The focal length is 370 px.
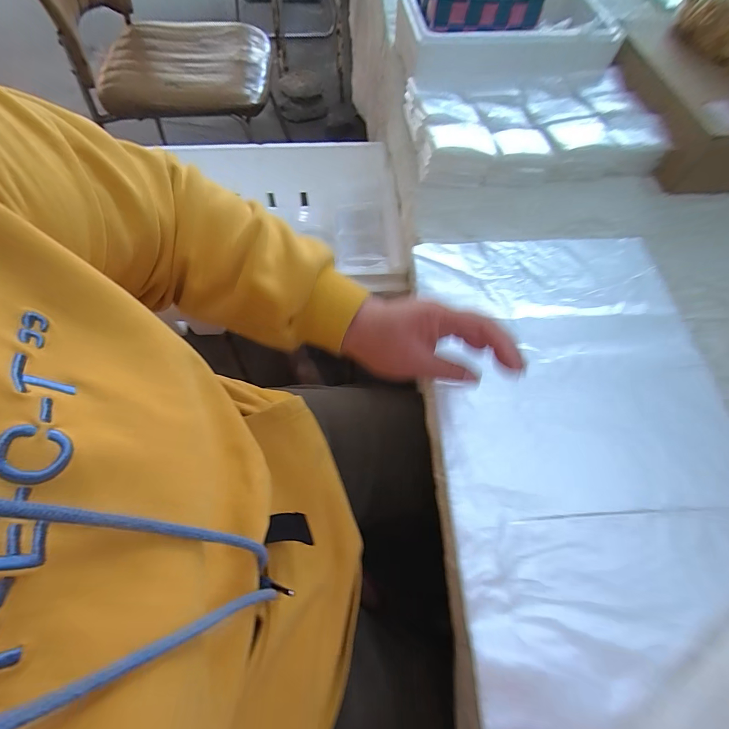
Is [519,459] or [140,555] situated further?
[519,459]

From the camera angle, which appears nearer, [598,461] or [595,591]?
[595,591]

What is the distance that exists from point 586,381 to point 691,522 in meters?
0.149

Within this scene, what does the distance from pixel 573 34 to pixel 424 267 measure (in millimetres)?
450

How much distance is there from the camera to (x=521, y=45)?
54.9 cm

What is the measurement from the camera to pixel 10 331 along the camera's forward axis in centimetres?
15.1

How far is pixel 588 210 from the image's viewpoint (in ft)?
1.618

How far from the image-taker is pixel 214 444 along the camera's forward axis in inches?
9.08

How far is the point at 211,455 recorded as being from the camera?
22.4 centimetres

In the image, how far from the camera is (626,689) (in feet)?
0.908

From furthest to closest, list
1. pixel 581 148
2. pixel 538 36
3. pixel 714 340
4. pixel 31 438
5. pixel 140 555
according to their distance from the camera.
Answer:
pixel 538 36 > pixel 581 148 > pixel 714 340 > pixel 140 555 > pixel 31 438

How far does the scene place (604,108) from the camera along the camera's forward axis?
0.535 meters

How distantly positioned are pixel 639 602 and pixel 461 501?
0.158 metres

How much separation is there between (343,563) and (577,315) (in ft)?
1.212

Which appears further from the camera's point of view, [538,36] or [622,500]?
[538,36]

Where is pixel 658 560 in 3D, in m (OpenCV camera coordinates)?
(0.253, 0.169, 0.318)

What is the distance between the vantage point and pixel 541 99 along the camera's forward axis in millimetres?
551

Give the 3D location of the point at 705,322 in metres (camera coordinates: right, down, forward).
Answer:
(0.393, -0.049, 0.430)

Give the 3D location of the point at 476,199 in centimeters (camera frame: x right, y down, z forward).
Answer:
(15.5, -22.9, 51.2)

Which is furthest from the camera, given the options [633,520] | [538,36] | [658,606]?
[538,36]

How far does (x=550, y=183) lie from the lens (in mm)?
510

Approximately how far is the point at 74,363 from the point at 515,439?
357 millimetres

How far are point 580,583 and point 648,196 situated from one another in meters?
0.504
